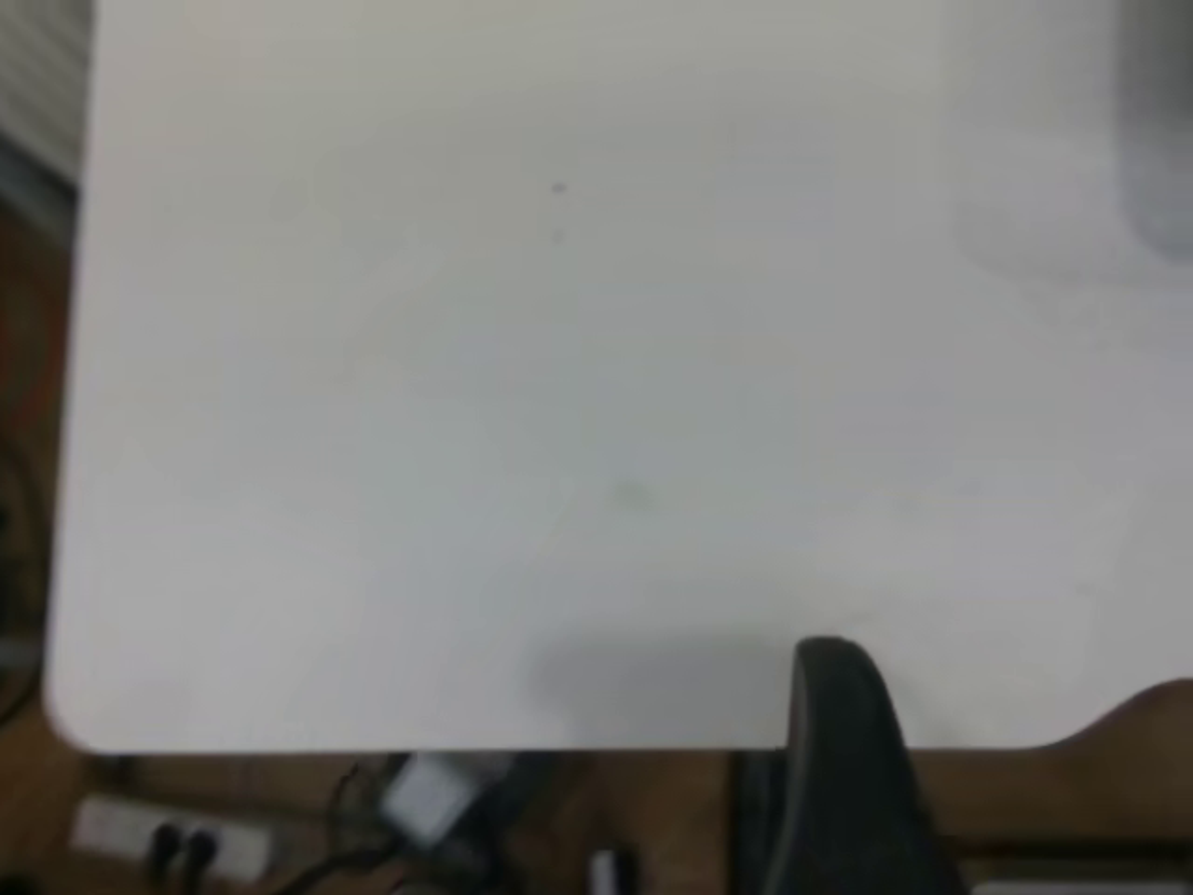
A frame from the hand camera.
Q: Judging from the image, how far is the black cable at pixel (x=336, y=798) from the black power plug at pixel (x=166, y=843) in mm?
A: 210 mm
